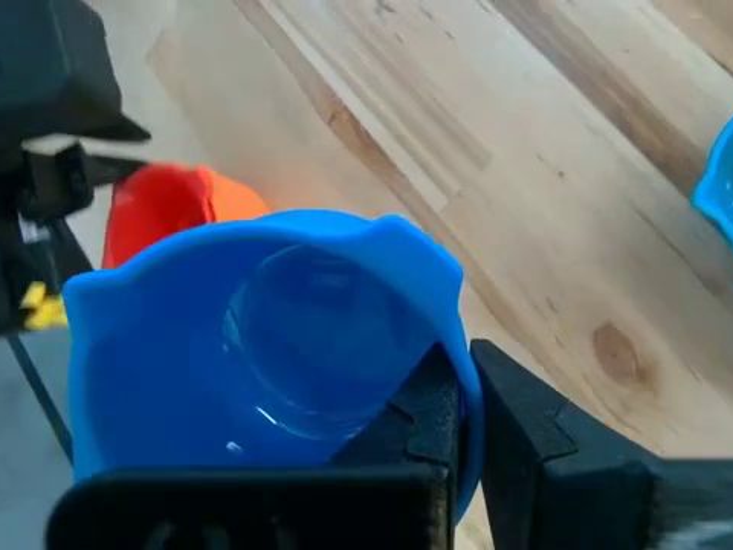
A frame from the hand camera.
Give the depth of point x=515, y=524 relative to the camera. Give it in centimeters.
6.9cm

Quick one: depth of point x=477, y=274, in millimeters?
243mm

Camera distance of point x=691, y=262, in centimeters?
19.5cm

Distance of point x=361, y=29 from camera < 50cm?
yep

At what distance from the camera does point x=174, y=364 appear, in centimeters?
12.1cm

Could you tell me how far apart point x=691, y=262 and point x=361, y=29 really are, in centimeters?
20.3cm

